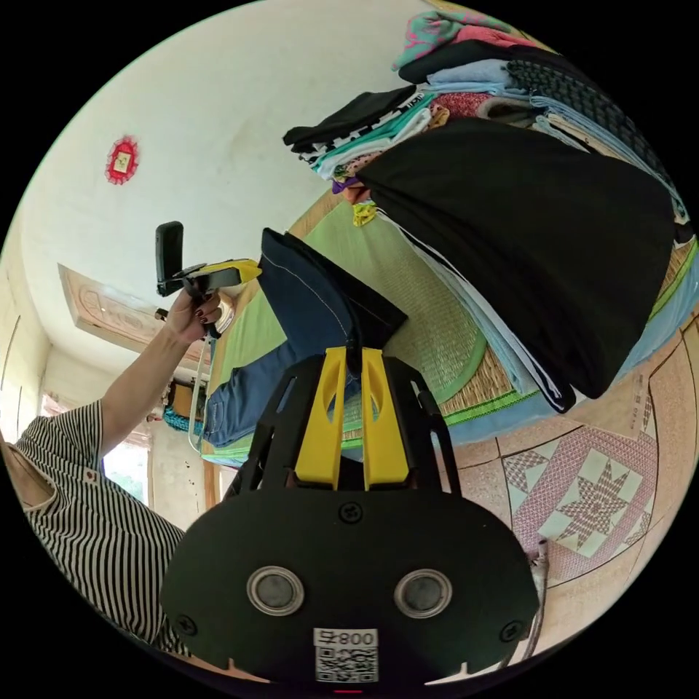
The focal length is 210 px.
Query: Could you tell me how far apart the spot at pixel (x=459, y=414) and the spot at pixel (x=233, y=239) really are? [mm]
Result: 1425mm or so.
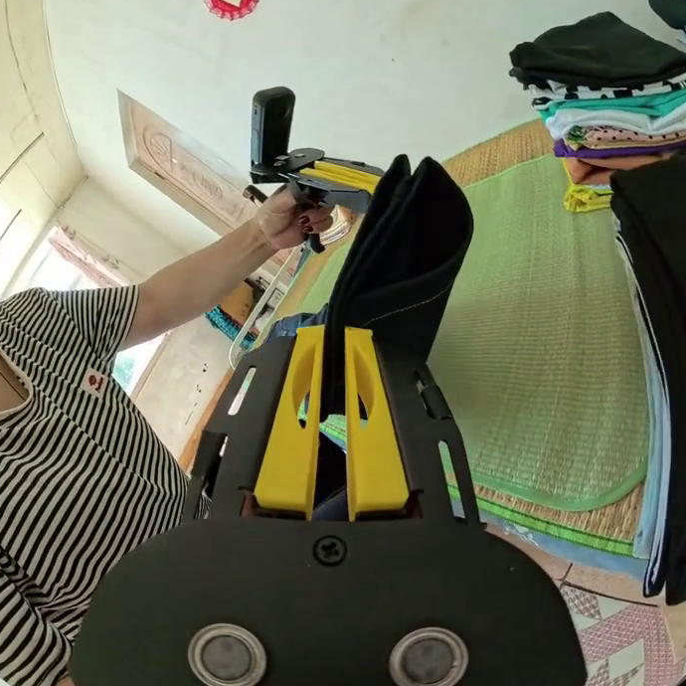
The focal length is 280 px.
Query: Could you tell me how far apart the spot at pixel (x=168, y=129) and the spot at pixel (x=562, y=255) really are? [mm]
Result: 2601mm or so.
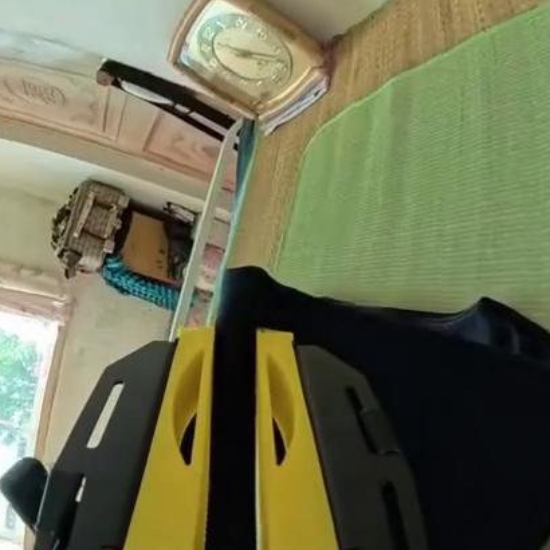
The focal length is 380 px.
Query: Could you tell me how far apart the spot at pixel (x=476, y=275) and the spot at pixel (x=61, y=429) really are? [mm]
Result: 4031mm or so.
